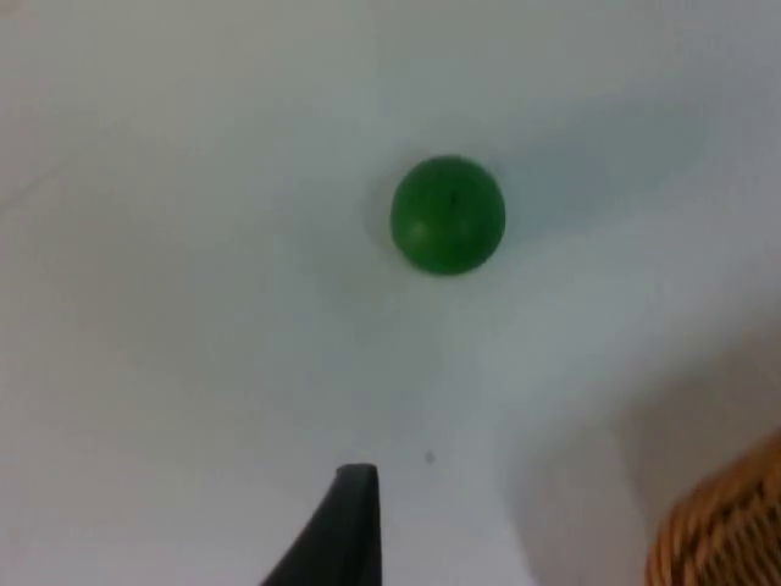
gripper opening for the ball	42 mm
